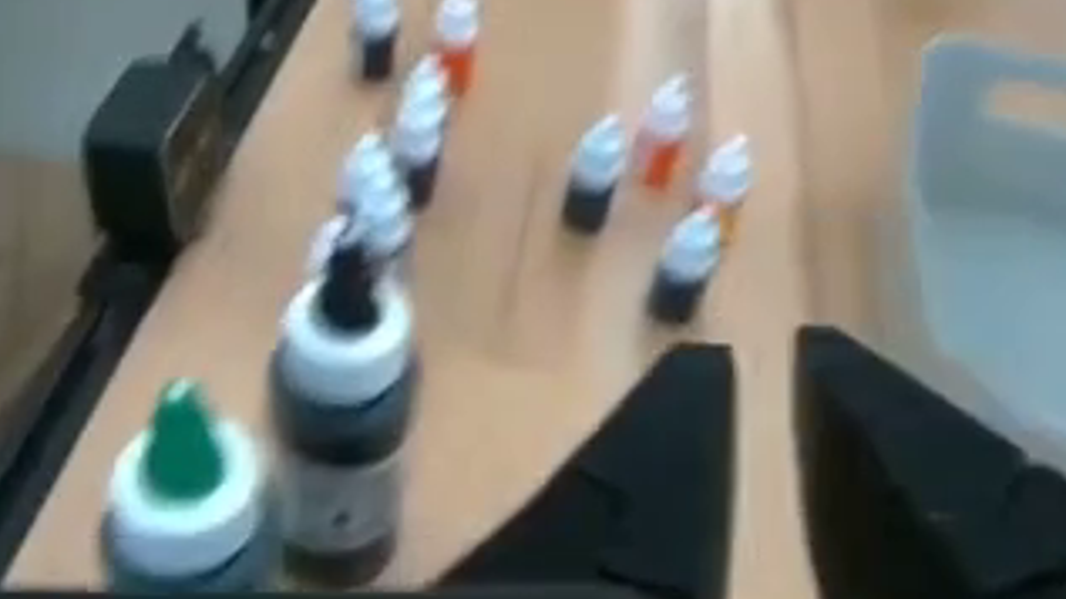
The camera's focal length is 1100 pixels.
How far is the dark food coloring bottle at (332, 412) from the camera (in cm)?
24.6
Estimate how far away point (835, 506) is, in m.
0.087
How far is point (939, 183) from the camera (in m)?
0.471
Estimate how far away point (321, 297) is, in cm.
23.9
